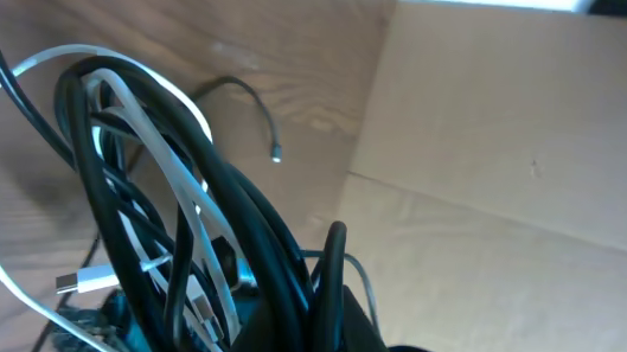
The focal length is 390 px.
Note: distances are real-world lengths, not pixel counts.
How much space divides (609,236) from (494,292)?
0.233 metres

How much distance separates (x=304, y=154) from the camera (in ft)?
2.181

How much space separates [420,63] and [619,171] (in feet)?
1.418

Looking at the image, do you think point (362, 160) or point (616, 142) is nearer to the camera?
point (616, 142)

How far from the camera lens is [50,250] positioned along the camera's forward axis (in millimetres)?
293

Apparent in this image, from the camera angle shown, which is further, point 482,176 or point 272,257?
point 482,176

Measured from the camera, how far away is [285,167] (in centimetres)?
61.3

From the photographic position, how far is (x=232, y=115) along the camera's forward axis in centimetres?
45.3

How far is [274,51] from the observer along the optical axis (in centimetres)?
49.4

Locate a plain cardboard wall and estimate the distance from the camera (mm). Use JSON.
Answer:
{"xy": [519, 133], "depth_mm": 777}

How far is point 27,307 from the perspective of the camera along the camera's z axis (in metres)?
0.290

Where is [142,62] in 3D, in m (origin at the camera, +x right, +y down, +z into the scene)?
(-0.144, -0.096, 0.321)

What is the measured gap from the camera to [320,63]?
24.64 inches

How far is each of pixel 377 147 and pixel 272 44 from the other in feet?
1.525

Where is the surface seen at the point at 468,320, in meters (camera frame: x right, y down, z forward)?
(0.328, 0.305, 0.818)

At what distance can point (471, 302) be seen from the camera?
0.817 metres

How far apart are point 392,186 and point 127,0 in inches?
27.17

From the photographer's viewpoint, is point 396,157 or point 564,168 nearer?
point 564,168
